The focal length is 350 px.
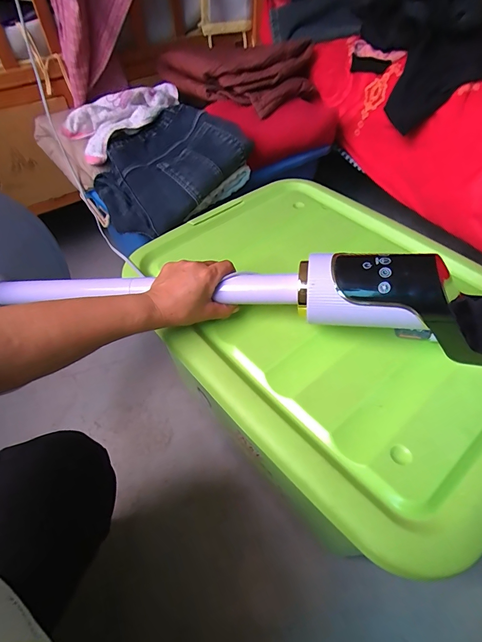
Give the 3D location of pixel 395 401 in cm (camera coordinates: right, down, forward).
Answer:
(18.4, 9.7, 41.7)

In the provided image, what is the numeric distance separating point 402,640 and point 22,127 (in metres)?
1.249

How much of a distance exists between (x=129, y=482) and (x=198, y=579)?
22.5 cm

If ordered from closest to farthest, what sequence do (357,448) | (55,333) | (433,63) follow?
(55,333) < (357,448) < (433,63)

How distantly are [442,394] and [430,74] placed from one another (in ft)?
2.211

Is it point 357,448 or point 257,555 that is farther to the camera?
point 257,555

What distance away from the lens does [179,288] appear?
43.2 centimetres

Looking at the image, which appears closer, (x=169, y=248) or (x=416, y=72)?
(x=169, y=248)

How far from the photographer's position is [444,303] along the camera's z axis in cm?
38.3

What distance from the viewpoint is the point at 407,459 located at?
1.213ft

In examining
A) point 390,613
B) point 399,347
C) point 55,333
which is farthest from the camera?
point 390,613

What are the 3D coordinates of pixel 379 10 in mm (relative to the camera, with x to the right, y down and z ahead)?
(349, -785, 880)

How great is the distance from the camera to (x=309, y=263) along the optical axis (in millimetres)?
414

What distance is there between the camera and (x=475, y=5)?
89.1cm

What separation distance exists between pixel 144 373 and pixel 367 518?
653 mm

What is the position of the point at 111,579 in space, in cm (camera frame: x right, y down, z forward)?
(-23.2, 46.4, 62.8)

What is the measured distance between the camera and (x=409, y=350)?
0.462 meters

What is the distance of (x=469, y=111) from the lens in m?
0.688

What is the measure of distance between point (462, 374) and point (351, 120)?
701mm

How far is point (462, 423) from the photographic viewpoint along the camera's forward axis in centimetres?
39.7

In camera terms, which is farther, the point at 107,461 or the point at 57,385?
the point at 57,385

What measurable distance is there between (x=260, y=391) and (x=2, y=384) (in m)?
0.270

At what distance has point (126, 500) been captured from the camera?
2.330ft
